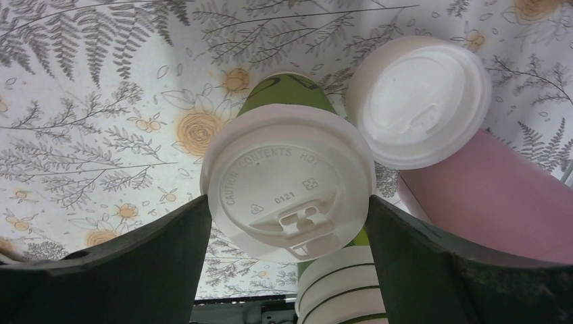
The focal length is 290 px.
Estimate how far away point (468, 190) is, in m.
0.214
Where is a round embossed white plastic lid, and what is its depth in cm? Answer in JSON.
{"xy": [269, 175], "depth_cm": 13.0}
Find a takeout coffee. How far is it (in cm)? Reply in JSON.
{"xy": [288, 94], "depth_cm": 16.2}
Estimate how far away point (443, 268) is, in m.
0.073
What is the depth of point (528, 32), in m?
0.226
